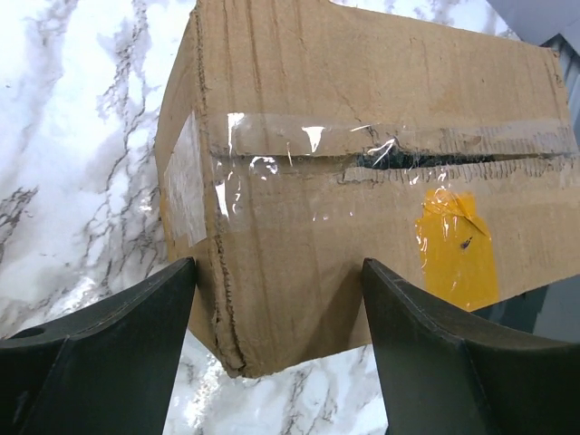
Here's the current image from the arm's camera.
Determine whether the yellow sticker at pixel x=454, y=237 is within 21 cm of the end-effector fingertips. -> yes
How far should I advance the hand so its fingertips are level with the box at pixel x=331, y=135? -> approx. 4.6 cm
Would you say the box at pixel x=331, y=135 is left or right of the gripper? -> right
